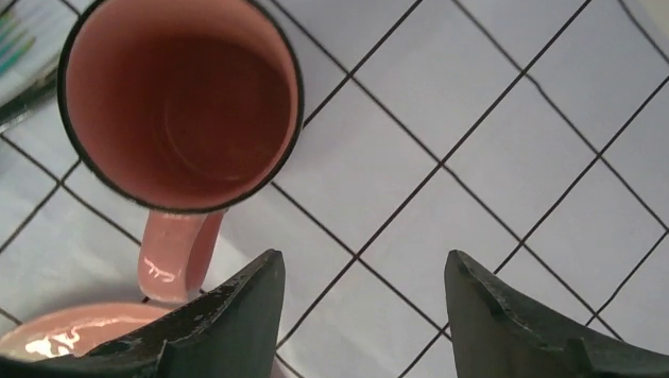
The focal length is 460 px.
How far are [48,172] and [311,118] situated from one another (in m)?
0.158

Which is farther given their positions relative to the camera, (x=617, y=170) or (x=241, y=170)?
(x=617, y=170)

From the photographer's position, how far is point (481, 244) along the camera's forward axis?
306 mm

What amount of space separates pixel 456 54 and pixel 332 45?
0.263 feet

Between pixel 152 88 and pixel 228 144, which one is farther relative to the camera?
pixel 228 144

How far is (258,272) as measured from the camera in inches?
4.59

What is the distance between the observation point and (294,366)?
11.88 inches

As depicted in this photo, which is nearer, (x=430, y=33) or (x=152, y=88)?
(x=152, y=88)

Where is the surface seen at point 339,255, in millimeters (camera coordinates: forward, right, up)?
(299, 4, -44)

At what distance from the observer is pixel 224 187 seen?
27.3 centimetres

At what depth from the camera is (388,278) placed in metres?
0.303

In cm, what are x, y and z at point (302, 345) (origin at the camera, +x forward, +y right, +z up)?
(30.1, -2.1, -10.4)

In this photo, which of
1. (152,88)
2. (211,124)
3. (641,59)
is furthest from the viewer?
(641,59)

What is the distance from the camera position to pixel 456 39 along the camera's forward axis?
0.966ft

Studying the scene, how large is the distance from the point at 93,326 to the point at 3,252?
68 mm

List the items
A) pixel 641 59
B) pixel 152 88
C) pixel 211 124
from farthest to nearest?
pixel 641 59, pixel 211 124, pixel 152 88

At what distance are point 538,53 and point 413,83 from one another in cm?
8.9

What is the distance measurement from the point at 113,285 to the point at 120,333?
0.030 m

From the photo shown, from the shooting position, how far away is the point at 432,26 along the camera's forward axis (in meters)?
0.293

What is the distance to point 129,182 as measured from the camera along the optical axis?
7.21 inches

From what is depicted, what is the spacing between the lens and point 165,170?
0.245 m

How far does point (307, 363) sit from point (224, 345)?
0.235 meters

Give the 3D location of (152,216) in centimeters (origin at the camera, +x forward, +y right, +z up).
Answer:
(18.5, -7.1, -1.1)
